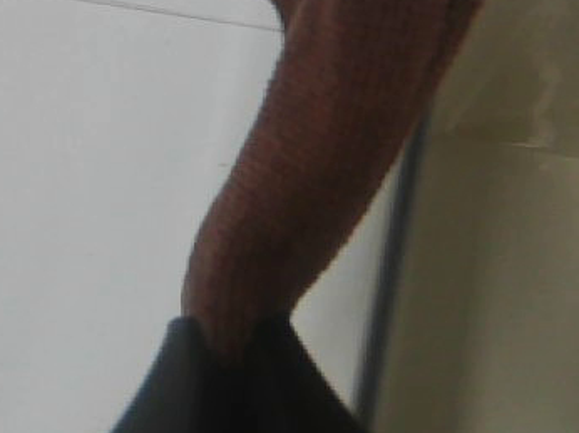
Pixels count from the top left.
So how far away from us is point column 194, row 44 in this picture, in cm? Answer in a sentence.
The depth of point column 194, row 44 is 47.0 centimeters.
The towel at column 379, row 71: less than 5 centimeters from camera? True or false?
false
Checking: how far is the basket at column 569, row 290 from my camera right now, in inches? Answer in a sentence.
The camera is separated from the basket at column 569, row 290 by 17.4 inches.
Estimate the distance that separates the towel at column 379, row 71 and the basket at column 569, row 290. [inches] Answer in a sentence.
Measured point to point, the towel at column 379, row 71 and the basket at column 569, row 290 are 14.4 inches apart.
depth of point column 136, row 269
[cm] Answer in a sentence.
Point column 136, row 269 appears at a camera distance of 44.4 centimeters.
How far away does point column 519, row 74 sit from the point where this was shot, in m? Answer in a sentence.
From the viewpoint of this photo, point column 519, row 74 is 0.384 meters away.
